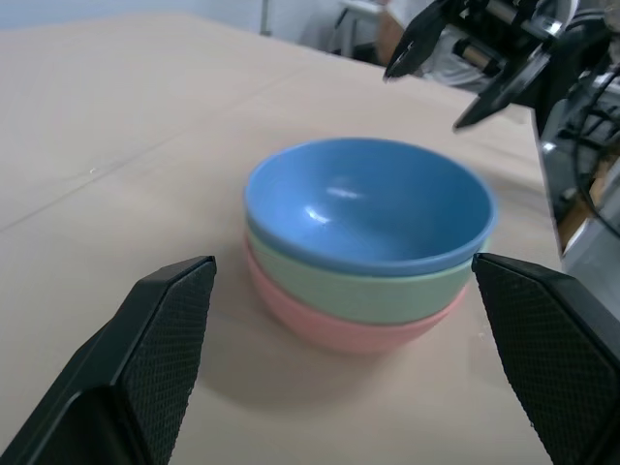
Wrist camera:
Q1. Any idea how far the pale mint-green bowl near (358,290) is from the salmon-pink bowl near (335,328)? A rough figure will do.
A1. That's roughly 27 millimeters.

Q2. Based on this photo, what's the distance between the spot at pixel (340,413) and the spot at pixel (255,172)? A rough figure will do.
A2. Around 137 millimeters.

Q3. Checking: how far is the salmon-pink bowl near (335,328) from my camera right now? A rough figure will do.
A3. Depth: 183 millimeters.

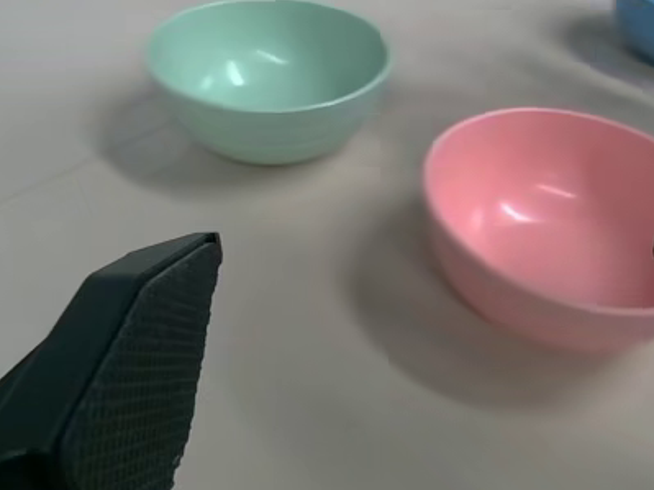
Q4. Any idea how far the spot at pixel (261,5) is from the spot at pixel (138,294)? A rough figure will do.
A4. That's roughly 354 millimeters.

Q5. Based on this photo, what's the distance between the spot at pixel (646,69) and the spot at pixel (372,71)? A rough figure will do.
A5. Around 237 millimeters.

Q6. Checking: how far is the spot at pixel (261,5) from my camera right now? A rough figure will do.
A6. Depth: 394 millimeters.

